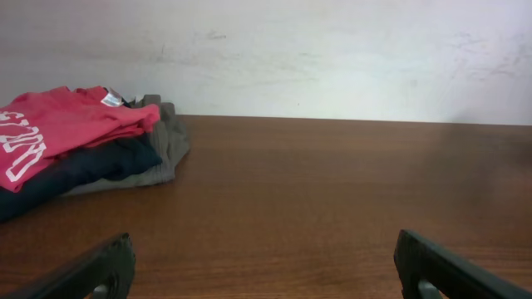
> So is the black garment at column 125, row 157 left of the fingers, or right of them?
left
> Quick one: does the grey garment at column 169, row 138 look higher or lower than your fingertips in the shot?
higher
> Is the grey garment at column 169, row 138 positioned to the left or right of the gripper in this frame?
left
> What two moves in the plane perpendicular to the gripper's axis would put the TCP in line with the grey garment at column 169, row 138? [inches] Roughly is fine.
left by 6 in / down by 4 in
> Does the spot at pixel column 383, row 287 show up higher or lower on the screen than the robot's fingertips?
lower
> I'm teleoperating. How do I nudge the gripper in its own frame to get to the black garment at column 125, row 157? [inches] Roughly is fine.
left by 7 in / down by 4 in / forward by 9 in
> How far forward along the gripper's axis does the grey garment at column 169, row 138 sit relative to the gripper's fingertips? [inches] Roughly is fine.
14 in
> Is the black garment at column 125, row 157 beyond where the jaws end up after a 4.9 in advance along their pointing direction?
yes
